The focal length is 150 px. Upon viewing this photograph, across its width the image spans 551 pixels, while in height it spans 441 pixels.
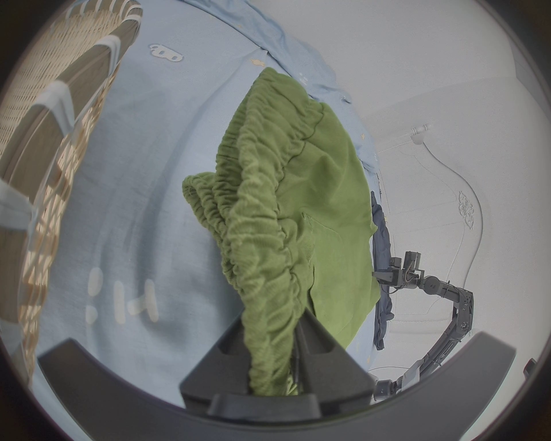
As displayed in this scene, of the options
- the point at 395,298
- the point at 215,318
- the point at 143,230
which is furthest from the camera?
the point at 395,298

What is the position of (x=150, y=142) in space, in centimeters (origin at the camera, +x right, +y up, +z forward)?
(-9.3, 5.9, 8.3)

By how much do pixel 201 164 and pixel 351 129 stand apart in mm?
601

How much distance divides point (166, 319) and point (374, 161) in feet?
2.97

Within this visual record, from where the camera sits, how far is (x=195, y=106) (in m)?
0.11

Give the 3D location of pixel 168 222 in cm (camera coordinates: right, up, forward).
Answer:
(-7.3, -0.1, 8.8)

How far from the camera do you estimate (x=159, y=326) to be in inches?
2.69

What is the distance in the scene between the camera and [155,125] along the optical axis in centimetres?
8.5

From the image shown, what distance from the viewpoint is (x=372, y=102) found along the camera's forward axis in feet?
3.53

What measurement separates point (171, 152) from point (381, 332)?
0.75 m

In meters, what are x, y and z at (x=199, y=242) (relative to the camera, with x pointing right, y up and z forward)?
(-0.056, -0.016, 0.102)

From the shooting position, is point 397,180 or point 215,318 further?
point 397,180

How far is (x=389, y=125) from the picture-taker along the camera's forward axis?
1028mm

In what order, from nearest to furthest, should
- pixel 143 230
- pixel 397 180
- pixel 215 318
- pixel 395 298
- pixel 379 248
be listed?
1. pixel 143 230
2. pixel 215 318
3. pixel 379 248
4. pixel 395 298
5. pixel 397 180

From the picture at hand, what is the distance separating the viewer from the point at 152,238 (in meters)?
0.08

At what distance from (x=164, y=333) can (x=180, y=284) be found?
0.04 m

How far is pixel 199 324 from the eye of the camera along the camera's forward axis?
0.09 metres

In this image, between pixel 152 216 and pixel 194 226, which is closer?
pixel 152 216

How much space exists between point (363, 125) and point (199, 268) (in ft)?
2.77

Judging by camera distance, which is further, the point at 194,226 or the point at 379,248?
the point at 379,248

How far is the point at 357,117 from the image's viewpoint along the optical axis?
0.54 meters

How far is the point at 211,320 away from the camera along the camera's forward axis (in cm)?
9.4

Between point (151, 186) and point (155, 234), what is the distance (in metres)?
0.03
